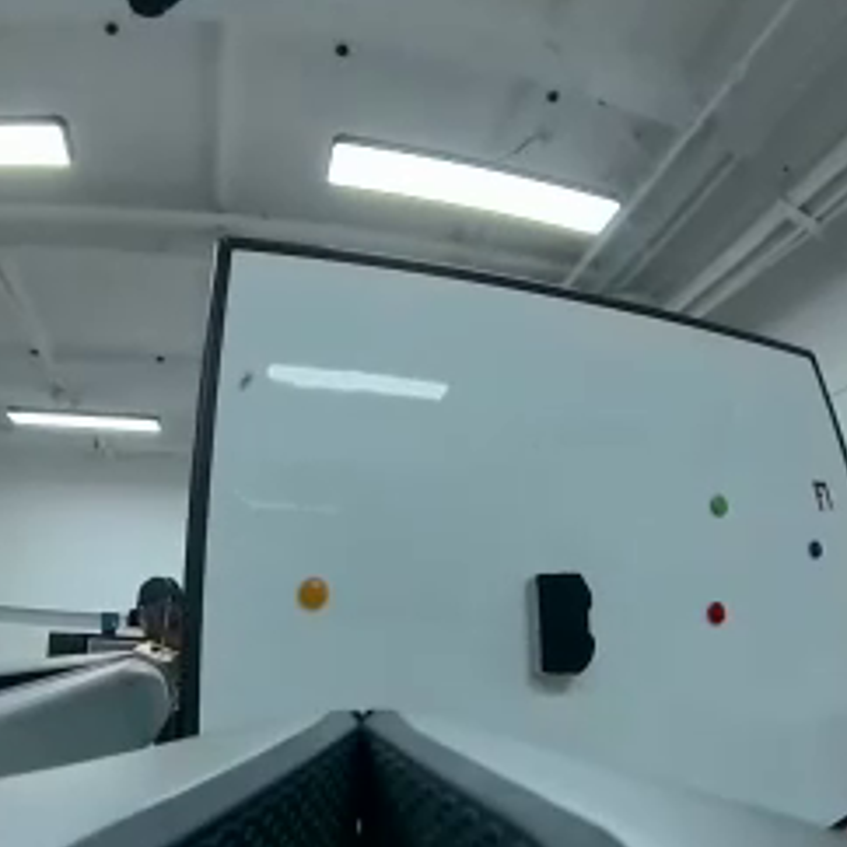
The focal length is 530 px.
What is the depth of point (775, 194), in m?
2.138
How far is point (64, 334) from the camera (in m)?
4.169
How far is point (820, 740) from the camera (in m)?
0.620
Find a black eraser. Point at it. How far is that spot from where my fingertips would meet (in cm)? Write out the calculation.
Where the fingertips would meet: pixel (328, 697), depth: about 10.7 cm
Black eraser: pixel (561, 621), depth: about 56.0 cm
Forward = object depth - fingertip depth = 56.0 - 10.7 = 45.3 cm
Right of the fingertips: about 23.3 cm
Down from the fingertips: about 14.1 cm
Distance = sqrt(forward^2 + right^2 + down^2) = sqrt(45.3^2 + 23.3^2 + 14.1^2) = 52.9 cm
